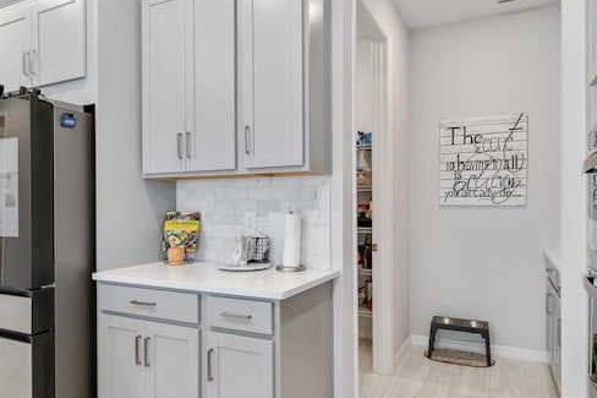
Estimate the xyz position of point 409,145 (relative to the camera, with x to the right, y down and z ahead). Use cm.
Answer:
(101, -49, 400)

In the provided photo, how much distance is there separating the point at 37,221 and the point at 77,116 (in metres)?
0.58

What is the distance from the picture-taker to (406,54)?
13.0 ft

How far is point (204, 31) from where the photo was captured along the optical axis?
2349 mm

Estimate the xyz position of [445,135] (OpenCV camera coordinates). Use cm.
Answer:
(130, -56, 387)

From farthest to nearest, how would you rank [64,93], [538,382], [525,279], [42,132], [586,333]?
[525,279]
[538,382]
[64,93]
[42,132]
[586,333]

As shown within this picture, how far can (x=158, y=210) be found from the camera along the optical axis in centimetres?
269

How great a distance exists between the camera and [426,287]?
3.94 meters

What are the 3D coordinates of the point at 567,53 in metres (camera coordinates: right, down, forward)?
(1.12, -0.61, 1.86)

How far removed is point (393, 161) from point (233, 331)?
2.03m

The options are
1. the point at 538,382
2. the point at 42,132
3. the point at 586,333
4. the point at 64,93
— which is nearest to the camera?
the point at 586,333

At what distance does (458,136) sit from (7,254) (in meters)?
3.43

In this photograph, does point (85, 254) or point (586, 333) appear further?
point (85, 254)

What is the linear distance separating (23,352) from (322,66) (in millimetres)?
2045

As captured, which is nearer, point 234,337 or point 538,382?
point 234,337

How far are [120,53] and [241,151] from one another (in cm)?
96

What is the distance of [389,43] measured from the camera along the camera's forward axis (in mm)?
3327

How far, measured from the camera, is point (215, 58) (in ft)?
7.59

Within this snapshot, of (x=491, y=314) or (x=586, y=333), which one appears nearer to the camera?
(x=586, y=333)

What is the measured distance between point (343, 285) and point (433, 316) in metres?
1.96

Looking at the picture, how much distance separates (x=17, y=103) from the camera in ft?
6.72

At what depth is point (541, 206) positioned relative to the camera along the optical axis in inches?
141

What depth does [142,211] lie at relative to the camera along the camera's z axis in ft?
8.40
